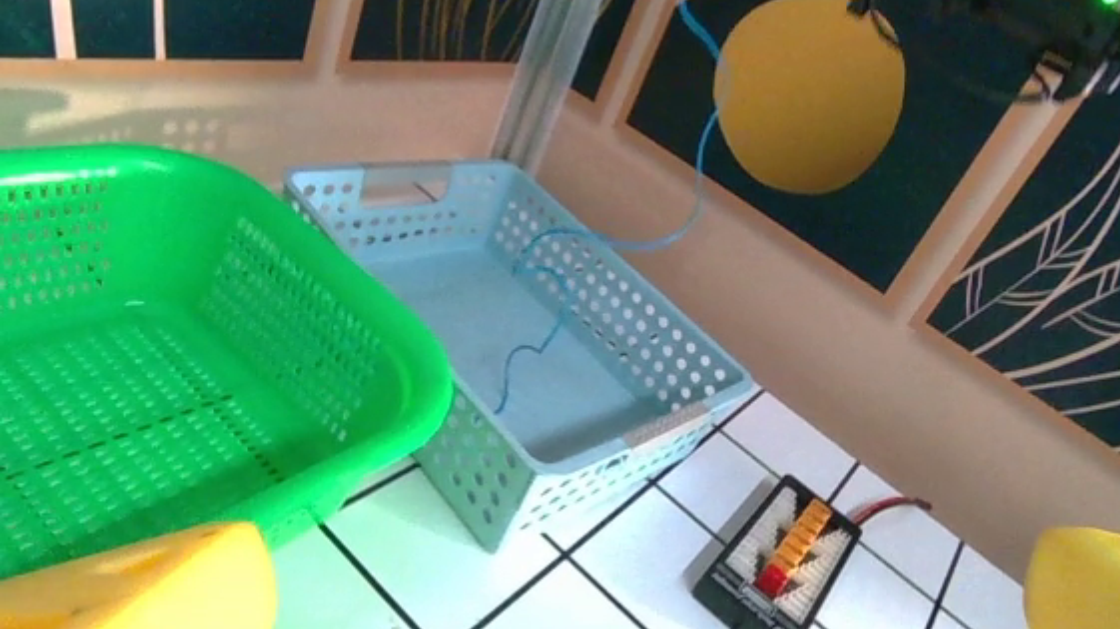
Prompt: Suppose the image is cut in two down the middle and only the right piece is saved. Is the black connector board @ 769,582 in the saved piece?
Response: yes

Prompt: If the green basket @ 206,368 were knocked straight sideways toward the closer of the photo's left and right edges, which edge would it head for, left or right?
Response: left

